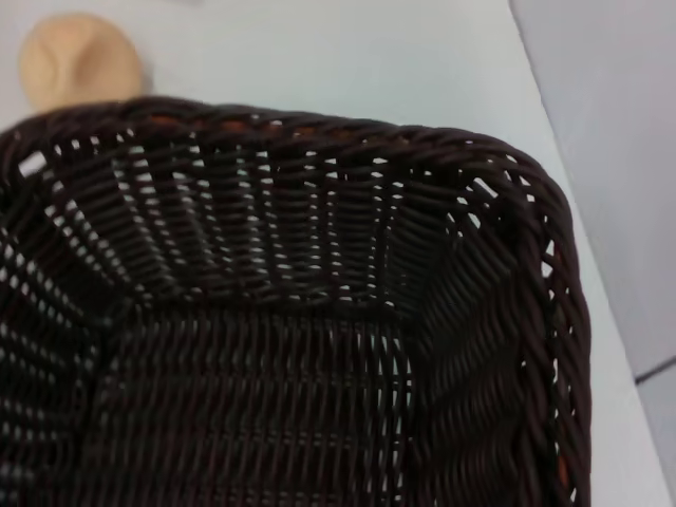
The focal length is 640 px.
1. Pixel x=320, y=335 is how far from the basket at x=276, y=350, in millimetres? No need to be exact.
28 mm
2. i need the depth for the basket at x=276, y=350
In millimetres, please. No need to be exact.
369 mm
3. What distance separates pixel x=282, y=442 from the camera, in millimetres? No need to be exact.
346 mm
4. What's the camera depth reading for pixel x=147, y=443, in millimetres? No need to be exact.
339 mm
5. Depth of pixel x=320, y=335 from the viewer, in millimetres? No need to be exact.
377 mm
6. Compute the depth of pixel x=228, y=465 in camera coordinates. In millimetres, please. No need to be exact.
338 mm
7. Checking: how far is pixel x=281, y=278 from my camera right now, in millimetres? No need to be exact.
366 mm
